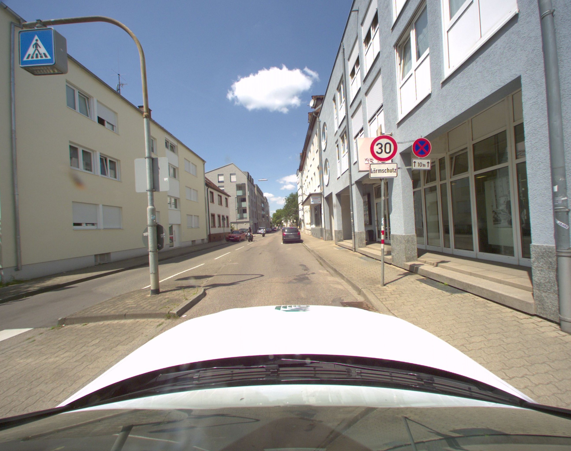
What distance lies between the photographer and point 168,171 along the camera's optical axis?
4824mm

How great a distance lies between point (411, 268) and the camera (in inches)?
227

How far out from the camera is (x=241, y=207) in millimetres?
52499

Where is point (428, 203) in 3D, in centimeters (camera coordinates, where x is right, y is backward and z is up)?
(524, -807, 76)

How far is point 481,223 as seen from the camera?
5392 millimetres

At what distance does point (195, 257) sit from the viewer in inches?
512

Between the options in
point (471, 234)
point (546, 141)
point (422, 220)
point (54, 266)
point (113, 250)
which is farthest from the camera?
point (113, 250)

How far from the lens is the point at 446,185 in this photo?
21.4 ft

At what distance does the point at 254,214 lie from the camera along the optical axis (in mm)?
61433

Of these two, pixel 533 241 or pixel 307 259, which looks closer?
pixel 533 241

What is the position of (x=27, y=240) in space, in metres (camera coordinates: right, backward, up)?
(-9.82, -8.00, -0.60)

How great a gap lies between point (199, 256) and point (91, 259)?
199 inches

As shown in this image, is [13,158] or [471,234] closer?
[471,234]

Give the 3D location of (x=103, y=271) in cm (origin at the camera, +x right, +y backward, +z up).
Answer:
(-795, -913, -198)

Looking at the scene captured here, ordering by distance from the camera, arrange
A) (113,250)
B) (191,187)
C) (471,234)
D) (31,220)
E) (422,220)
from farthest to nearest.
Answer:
(191,187), (113,250), (31,220), (422,220), (471,234)

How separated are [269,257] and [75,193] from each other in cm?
950

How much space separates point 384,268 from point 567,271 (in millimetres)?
4133

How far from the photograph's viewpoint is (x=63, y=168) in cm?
941

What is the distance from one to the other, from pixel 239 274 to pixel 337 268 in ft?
10.6

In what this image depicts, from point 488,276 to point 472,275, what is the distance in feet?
1.11

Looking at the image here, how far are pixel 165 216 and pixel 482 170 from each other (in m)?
18.9

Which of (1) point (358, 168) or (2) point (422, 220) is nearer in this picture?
(1) point (358, 168)

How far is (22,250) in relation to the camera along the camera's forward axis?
7.79 metres
